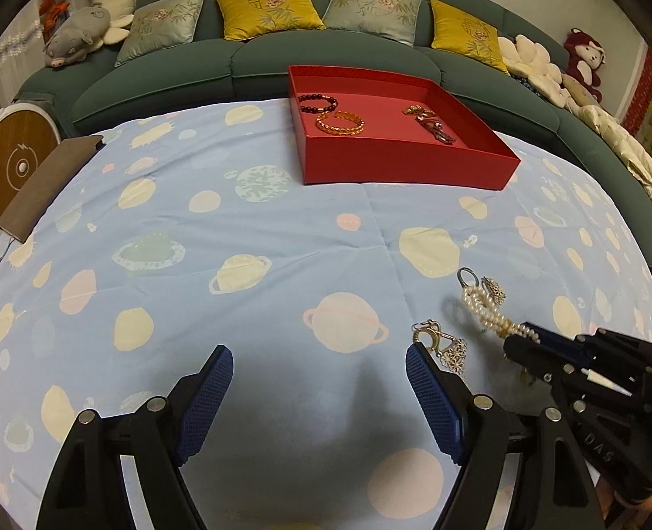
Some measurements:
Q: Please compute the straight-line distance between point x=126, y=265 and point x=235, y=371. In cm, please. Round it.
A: approx 13 centimetres
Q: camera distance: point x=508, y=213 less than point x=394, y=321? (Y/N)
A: N
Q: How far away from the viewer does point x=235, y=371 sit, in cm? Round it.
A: About 14 centimetres from the camera.
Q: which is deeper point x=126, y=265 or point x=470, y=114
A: My answer is point x=470, y=114.
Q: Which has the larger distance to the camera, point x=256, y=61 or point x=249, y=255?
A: Point x=256, y=61, I'd say.
